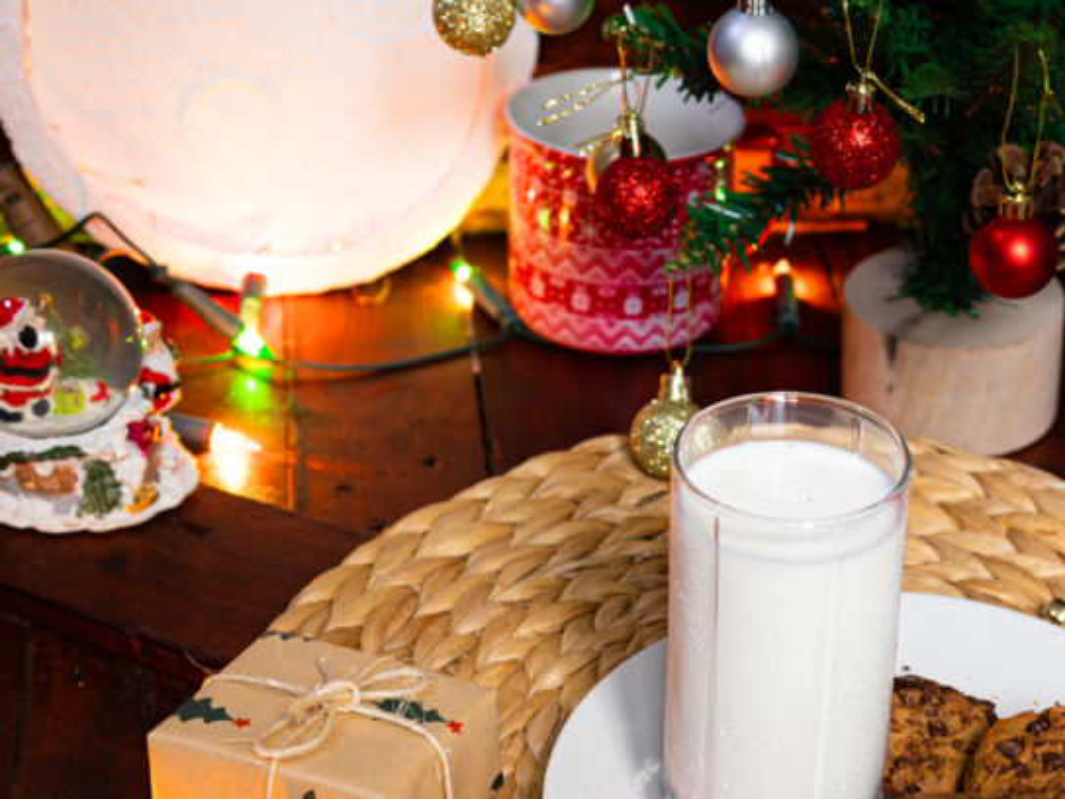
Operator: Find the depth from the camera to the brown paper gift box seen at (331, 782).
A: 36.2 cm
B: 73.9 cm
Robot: B
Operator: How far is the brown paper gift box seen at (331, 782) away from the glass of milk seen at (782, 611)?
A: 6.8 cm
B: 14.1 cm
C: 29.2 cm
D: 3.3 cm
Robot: B
